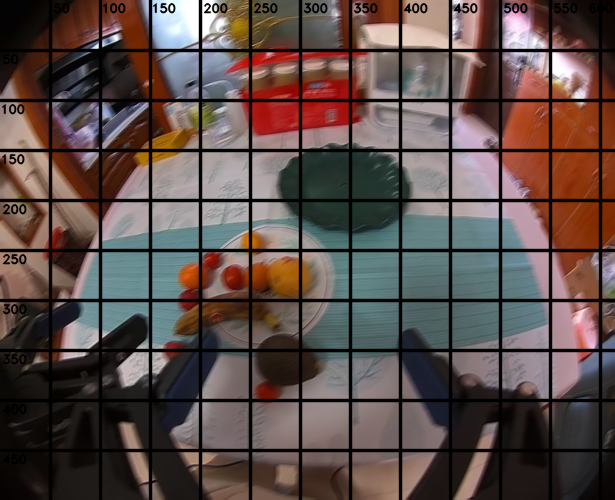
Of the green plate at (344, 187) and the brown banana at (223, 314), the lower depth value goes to the brown banana.
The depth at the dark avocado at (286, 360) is 23.2cm.
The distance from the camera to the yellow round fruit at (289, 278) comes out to 28.7cm.
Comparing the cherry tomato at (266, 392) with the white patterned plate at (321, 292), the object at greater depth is the white patterned plate.
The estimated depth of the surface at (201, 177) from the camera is 50.0cm.
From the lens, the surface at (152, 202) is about 48.1cm away.
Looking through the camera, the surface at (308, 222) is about 38.9cm away.
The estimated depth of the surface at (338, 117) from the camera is 52.9cm.
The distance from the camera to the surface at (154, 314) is 32.9cm.
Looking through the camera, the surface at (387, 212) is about 35.6cm away.
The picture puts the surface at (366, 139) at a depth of 51.1cm.
